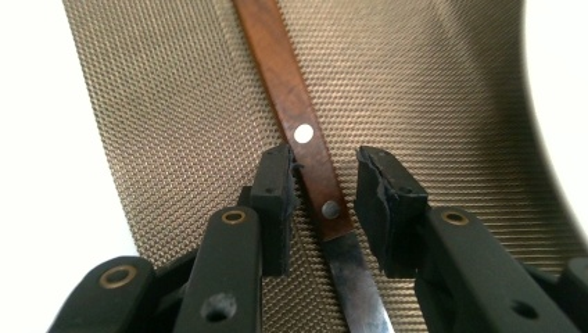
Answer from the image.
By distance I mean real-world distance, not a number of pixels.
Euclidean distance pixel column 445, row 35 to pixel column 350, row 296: 4 in
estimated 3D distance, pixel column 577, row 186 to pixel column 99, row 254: 6 in
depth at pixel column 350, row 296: 4 in
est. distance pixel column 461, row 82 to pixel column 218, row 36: 4 in
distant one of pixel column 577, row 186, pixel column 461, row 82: pixel column 461, row 82
